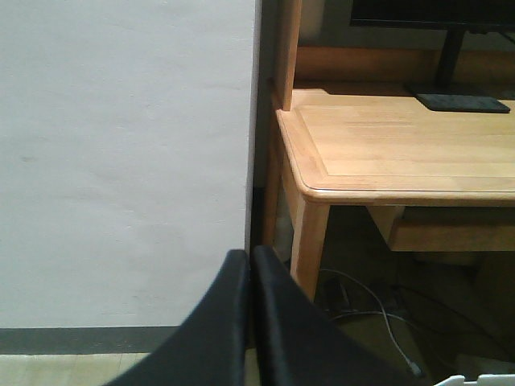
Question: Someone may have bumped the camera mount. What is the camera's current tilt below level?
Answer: 33 deg

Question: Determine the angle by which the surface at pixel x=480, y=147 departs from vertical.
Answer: 90 deg

